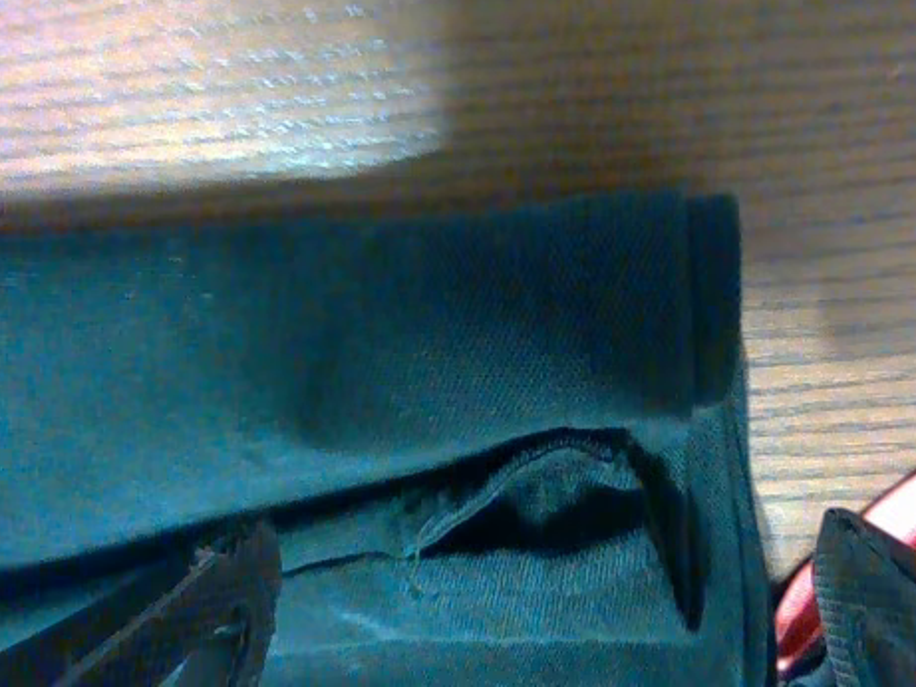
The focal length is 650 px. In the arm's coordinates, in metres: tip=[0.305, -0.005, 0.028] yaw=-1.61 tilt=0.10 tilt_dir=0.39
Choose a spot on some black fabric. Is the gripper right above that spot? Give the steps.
Black fabric: at (440, 388)
Where the gripper would land: (549, 459)
Offset right in the picture ≈ -0.019 m
Offset up in the picture ≈ 0.016 m
Picture right, in the arm's axes = (cos(yaw), sin(yaw)) = (cos(-1.61), sin(-1.61)) = (-0.039, -0.999)
Picture up, in the arm's axes = (-sin(yaw), cos(yaw)) = (0.999, -0.039)
Move = offset right * picture right + offset up * picture up = -0.019 * (-0.039, -0.999) + 0.016 * (0.999, -0.039) = (0.017, 0.018) m
New position = tip + move = (0.305, -0.005) + (0.017, 0.018) = (0.322, 0.013) m
Distance to move = sqrt(0.017^2 + 0.018^2) = 0.025 m
Lined up (within 0.02 m)? 0.025 >= 0.02, so no
